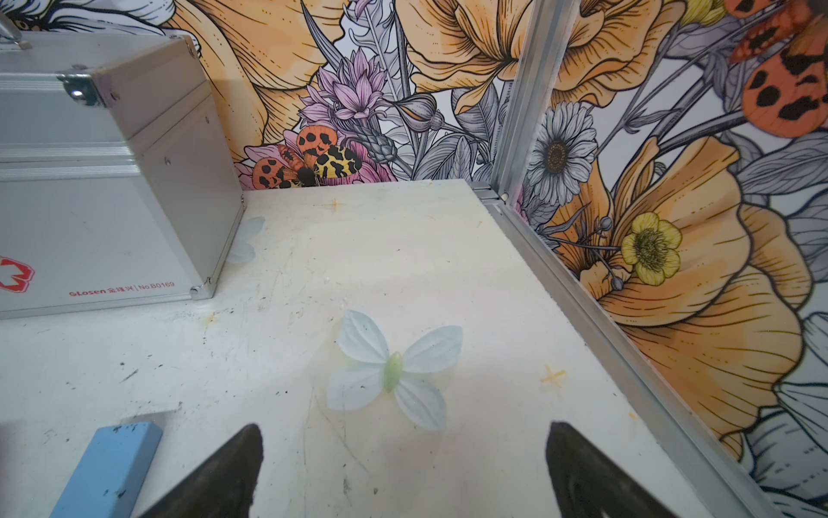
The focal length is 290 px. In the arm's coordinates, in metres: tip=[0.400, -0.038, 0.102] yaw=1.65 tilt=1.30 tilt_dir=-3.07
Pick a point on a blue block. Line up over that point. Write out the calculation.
Blue block: pixel (105, 466)
Spot straight below the gripper: (396, 513)
Offset right in the picture: about -0.159 m
Offset up in the picture: about 0.017 m
Picture right, in the arm's axes = (cos(yaw), sin(yaw)) = (cos(1.65), sin(1.65)) = (-0.079, 0.997)
Picture up, in the arm's axes = (-sin(yaw), cos(yaw)) = (-0.997, -0.079)
Move = offset right * picture right + offset up * picture up = -0.159 * (-0.079, 0.997) + 0.017 * (-0.997, -0.079) = (-0.004, -0.160) m
Target = tip + move = (0.400, -0.038) + (-0.004, -0.160) = (0.396, -0.198) m
Length of the move = sqrt((-0.004)^2 + (-0.160)^2) = 0.160 m
Lined up to begin with (within 0.02 m)? 0.160 >= 0.02, so no
